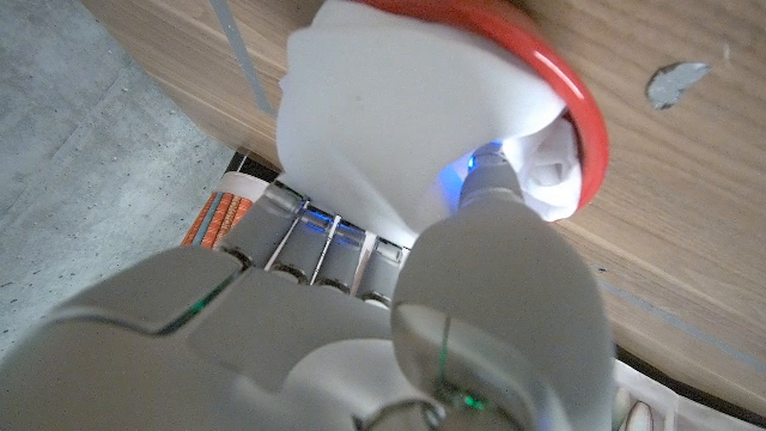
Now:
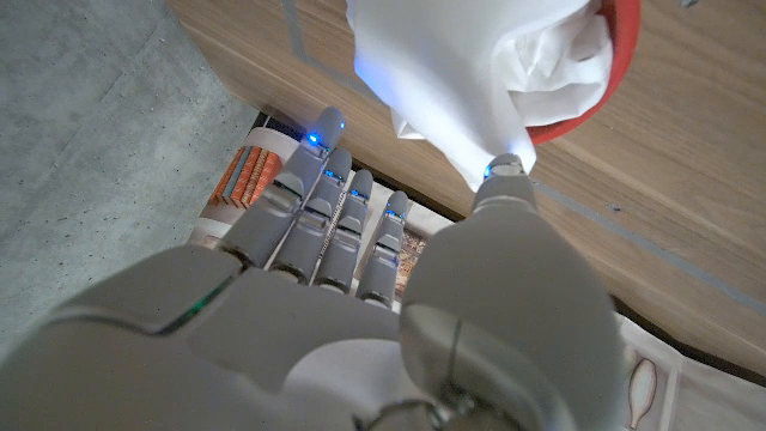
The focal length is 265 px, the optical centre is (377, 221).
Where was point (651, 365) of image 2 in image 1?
[646, 408]
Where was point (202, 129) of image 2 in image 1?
[174, 171]
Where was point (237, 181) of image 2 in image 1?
[207, 231]
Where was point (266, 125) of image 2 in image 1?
[241, 166]
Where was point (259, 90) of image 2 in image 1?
[231, 134]
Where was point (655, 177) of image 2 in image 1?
[639, 248]
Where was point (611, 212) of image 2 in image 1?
[596, 271]
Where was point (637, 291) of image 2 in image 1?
[628, 335]
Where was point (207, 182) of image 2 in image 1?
[182, 222]
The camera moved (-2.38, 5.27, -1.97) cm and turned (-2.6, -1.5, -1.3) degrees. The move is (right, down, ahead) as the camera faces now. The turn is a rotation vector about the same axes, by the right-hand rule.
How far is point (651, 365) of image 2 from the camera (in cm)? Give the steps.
Match in image 1: (646, 408)
Lens distortion: small, but non-square pixels can throw off triangulation
Depth by eye ≈ 52.4 cm
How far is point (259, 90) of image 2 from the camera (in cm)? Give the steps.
Match in image 1: (231, 134)
Lens distortion: small, but non-square pixels can throw off triangulation
Depth by eye ≈ 48.4 cm
